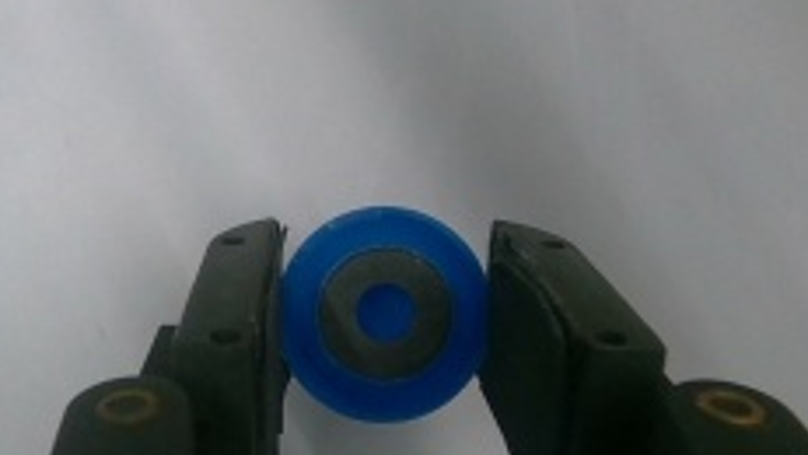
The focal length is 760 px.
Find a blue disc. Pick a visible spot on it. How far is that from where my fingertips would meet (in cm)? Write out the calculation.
Where the fingertips would meet: pixel (383, 324), depth ≈ 11.2 cm
Blue disc: pixel (383, 274), depth ≈ 9.0 cm
Ahead = object depth - fingertip depth = 9.0 - 11.2 = -2.2 cm
Right of the fingertips ≈ -0.2 cm
Down from the fingertips ≈ -0.7 cm
Straight-line distance = √(ahead² + right² + down²) = √((-2.2)² + (-0.2)² + (-0.7)²) = 2.3 cm
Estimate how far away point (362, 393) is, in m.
0.090
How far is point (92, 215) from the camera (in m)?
0.130
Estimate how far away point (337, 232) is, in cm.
9.1
